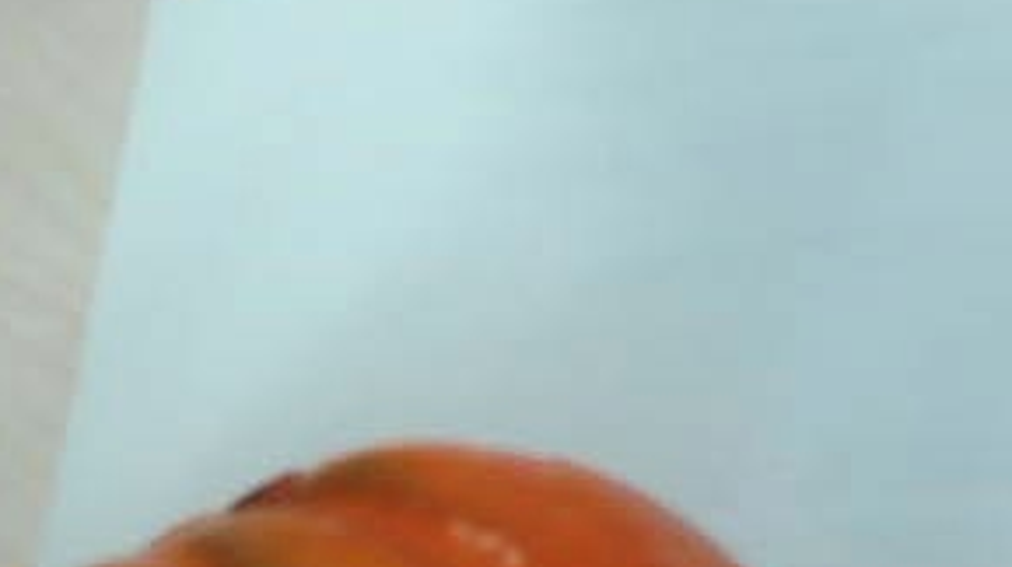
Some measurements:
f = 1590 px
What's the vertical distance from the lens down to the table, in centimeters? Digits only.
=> 14.7
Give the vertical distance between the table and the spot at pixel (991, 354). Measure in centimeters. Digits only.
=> 0.0
